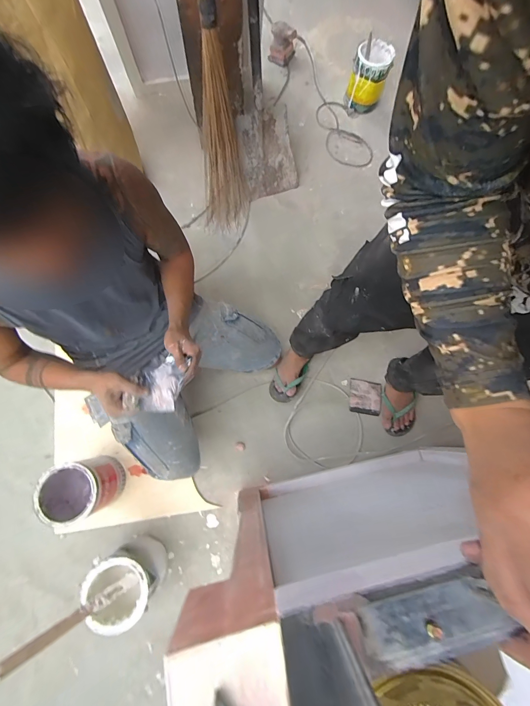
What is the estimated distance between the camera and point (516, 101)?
187mm

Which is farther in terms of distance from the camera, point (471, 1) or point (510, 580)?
point (510, 580)

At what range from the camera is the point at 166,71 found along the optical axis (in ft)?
4.40

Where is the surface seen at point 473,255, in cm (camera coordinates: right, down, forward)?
(18.2, -8.5, 27.4)

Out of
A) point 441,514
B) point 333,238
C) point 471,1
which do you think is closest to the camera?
point 471,1

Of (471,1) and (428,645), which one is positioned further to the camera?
(428,645)

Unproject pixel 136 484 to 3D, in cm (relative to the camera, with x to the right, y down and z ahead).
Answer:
(-40.4, 41.3, 98.4)

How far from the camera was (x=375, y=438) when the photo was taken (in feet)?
3.48

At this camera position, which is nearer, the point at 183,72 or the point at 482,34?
the point at 482,34

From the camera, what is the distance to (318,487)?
936 millimetres

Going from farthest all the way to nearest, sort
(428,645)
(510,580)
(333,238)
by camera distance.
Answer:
1. (333,238)
2. (428,645)
3. (510,580)

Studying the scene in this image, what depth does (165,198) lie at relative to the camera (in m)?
1.31

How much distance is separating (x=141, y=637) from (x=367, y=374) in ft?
3.38

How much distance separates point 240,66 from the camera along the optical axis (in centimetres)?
107.7

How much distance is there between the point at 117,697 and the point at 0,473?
28.39 inches

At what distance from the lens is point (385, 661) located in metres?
0.25

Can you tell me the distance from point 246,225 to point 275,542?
3.687 feet

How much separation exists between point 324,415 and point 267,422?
19.7 centimetres

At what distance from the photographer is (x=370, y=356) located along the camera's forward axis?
1172 mm

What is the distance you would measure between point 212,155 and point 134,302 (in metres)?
0.78

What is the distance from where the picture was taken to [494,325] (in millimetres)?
261

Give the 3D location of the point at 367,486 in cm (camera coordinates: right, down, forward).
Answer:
(27.6, 35.9, 83.9)

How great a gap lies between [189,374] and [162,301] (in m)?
0.27
